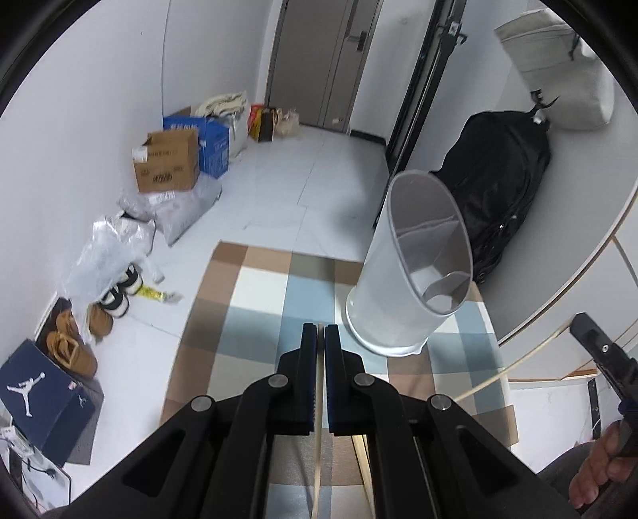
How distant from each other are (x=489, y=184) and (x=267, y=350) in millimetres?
432

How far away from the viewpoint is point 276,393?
71 millimetres

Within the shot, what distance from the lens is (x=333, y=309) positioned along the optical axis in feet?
0.98

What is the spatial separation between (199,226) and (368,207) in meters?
0.85

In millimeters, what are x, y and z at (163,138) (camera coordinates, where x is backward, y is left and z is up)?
(-782, 666, 574)

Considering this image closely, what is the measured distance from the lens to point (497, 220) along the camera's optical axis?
34.9 cm

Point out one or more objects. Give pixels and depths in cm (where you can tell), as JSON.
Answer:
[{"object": "checked tablecloth", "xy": [262, 287], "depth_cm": 29.9}, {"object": "blue shoe box", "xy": [39, 395]}, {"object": "thin wooden chopstick", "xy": [318, 446]}, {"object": "black bag", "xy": [498, 216], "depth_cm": 34.2}, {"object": "white divided utensil holder", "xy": [415, 287], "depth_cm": 18.3}]

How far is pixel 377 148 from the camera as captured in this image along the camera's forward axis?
202.2 centimetres

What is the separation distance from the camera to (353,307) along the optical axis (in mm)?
266

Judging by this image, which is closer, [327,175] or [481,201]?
[481,201]

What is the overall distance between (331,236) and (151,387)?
2.908 ft

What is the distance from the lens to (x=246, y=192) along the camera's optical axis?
114.8cm

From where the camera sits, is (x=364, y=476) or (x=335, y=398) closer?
(x=335, y=398)

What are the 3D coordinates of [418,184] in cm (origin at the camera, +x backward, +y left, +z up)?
(-21.2, -9.6, 8.5)

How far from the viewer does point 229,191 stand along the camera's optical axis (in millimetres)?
1131

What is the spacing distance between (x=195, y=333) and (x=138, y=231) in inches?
31.27

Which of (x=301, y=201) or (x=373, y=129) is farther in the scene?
(x=373, y=129)

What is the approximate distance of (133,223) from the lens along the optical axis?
748 millimetres
